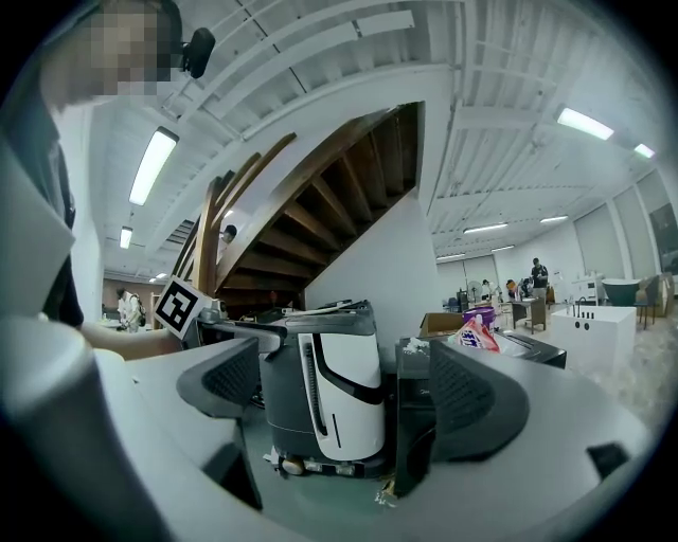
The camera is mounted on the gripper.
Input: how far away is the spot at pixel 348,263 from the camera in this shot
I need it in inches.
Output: It's about 80.5 in away.
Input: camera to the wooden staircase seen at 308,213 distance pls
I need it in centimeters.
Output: The wooden staircase seen at 308,213 sits about 132.7 cm away.
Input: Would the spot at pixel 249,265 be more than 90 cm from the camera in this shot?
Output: Yes
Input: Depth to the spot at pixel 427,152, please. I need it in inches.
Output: Its depth is about 46.5 in.
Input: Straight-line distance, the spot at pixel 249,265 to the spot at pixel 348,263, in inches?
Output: About 47.0 in apart.
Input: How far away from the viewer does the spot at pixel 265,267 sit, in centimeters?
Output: The camera is 135.7 cm from the spot at pixel 265,267.
